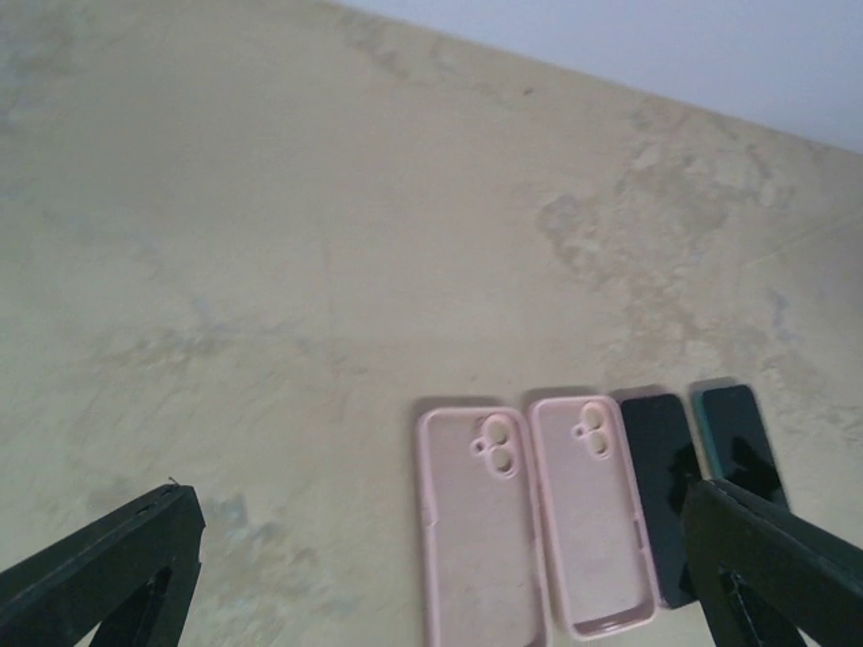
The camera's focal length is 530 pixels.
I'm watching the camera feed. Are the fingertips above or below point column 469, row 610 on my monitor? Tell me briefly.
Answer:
The fingertips appear above point column 469, row 610 in the photo.
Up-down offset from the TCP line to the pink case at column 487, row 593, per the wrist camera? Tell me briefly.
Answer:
Offset is 21.0 cm down.
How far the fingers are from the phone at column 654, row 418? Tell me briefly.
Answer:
Close to 34.9 cm.
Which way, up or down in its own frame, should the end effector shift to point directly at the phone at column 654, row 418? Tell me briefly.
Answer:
The gripper should go down.
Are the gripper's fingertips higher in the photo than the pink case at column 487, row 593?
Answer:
Yes.
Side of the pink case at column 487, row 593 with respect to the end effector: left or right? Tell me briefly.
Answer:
My answer: right.
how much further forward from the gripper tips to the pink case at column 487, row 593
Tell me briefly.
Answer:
14.4 cm in the pointing direction.
